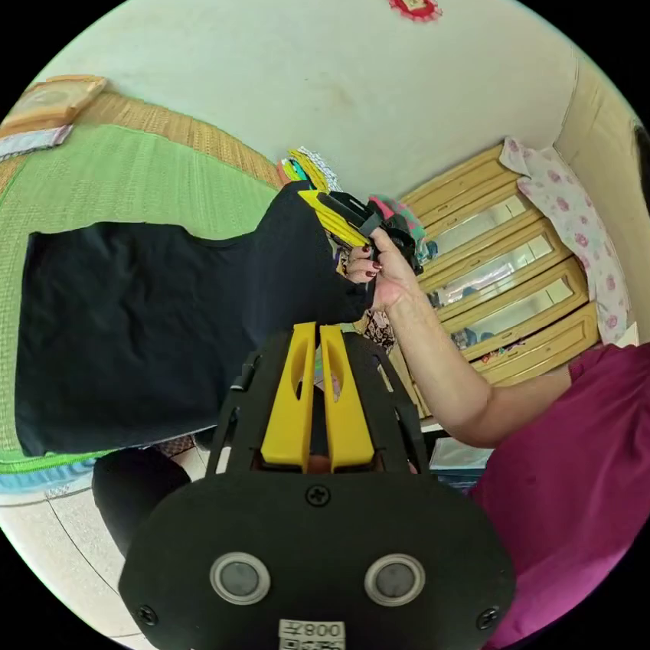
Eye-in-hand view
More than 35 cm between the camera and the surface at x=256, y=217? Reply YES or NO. YES
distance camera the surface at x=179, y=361 28.7 cm
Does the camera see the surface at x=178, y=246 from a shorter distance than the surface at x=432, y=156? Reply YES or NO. YES
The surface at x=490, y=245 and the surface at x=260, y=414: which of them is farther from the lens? The surface at x=490, y=245
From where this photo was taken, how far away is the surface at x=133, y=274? 26.2 cm
